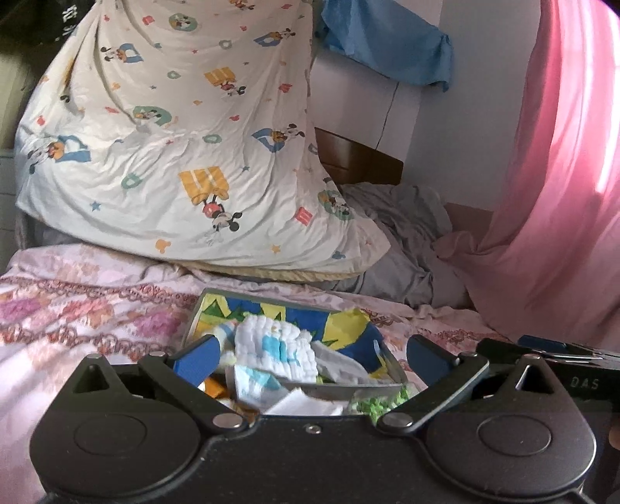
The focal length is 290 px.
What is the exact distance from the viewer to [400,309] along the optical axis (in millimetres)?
773

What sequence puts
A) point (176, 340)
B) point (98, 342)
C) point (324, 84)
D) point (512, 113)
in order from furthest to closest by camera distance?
point (324, 84), point (512, 113), point (176, 340), point (98, 342)

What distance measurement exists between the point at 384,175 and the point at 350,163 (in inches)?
8.68

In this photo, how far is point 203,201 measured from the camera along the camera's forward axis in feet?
1.98

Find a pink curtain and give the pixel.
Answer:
[562, 194]

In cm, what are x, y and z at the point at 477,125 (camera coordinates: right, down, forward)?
(80.9, -70.3, 113.2)

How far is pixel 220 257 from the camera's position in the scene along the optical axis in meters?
0.61

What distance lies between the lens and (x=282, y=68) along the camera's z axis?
0.91m

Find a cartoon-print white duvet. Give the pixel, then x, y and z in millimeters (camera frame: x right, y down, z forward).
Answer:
(186, 163), at (-301, -249, 614)

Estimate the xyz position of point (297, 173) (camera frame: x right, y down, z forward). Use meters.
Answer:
(-0.042, -0.259, 0.764)

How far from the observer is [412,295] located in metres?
0.81

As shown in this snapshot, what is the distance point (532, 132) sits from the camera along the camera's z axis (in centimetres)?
76.3

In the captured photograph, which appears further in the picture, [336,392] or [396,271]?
[396,271]

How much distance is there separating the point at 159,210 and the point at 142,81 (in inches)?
22.04

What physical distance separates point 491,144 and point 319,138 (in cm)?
83.8

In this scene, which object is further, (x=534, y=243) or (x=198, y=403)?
(x=534, y=243)

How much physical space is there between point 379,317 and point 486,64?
145.5 cm

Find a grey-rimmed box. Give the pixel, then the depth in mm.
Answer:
(340, 389), 394 mm

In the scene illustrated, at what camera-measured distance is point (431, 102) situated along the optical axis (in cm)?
140.3

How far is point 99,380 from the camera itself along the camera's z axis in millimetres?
74
